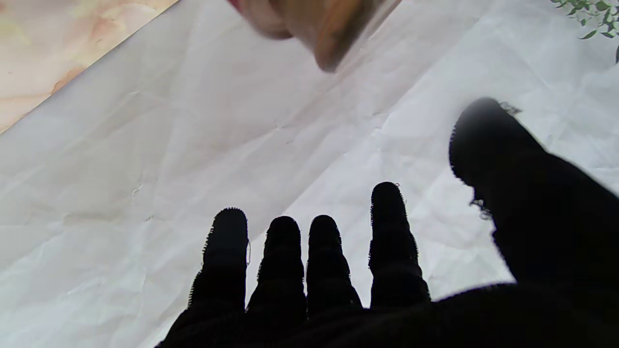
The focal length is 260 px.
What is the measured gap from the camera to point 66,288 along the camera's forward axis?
0.705 feet

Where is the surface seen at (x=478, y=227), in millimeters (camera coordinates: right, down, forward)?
(186, 65, 299)

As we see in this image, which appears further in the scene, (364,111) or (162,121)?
(364,111)

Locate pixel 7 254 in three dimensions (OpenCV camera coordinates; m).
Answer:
(-0.250, 0.068, 0.210)

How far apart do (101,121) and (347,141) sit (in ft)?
0.803

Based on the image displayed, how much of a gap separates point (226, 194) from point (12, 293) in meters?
0.179

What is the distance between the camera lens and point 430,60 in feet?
1.132

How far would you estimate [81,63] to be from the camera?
0.806ft

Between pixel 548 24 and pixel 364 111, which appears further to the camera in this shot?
pixel 548 24

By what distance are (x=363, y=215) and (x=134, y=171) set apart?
0.226 metres

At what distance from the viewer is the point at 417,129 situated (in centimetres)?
31.8

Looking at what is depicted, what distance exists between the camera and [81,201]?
23.4 centimetres

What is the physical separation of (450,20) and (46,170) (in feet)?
1.612

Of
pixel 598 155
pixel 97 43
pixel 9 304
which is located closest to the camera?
pixel 9 304

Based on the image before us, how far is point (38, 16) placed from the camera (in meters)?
0.188

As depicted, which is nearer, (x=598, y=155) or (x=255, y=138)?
(x=255, y=138)

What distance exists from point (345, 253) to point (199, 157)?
0.562ft

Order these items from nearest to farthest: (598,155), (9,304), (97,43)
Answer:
(9,304) → (97,43) → (598,155)

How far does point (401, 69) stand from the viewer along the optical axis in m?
0.332

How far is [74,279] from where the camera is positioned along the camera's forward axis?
0.218 meters

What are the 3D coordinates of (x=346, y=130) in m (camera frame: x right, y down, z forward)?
(0.036, -0.045, 0.295)

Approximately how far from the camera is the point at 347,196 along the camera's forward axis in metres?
0.276

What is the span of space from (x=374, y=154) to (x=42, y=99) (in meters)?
0.328
